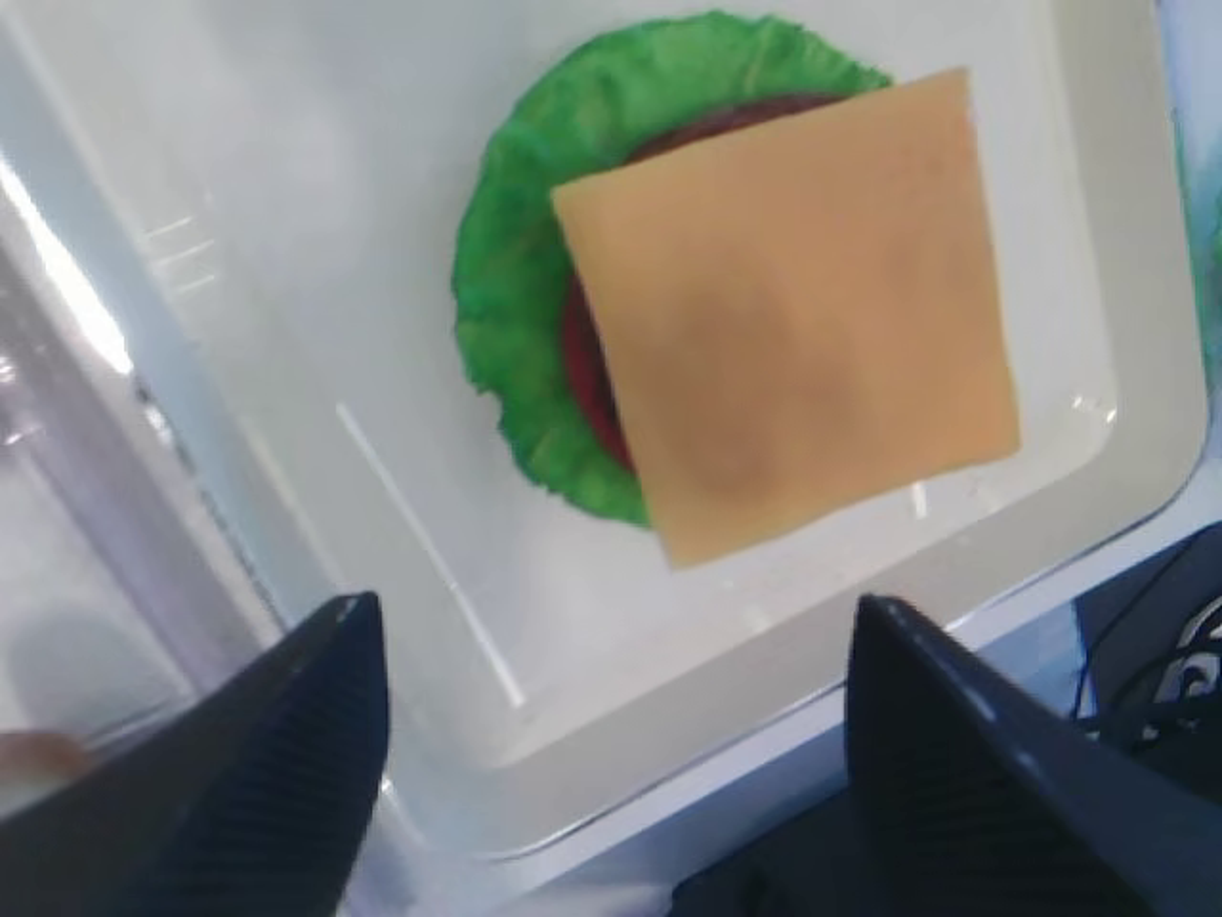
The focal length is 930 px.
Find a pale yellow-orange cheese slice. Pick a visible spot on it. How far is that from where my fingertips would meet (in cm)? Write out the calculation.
Where the fingertips would meet: pixel (621, 633), depth ≈ 12.1 cm
Pale yellow-orange cheese slice: pixel (791, 276), depth ≈ 18.4 cm
Forward = object depth − fingertip depth = 18.4 − 12.1 = 6.3 cm
Right of the fingertips ≈ 3.4 cm
Down from the fingertips ≈ -5.6 cm
Straight-line distance = √(forward² + right² + down²) = √(6.3² + 3.4² + (-5.6)²) = 9.1 cm
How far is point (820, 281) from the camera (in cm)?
18.6
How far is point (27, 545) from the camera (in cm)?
20.6
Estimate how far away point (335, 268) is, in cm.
20.8
